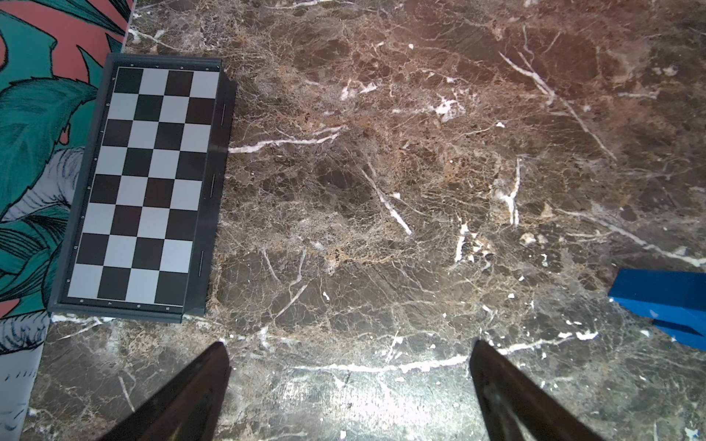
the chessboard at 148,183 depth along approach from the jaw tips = 16.6cm
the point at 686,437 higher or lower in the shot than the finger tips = lower
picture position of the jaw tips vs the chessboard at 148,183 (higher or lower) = lower
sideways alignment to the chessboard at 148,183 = 19.4cm left
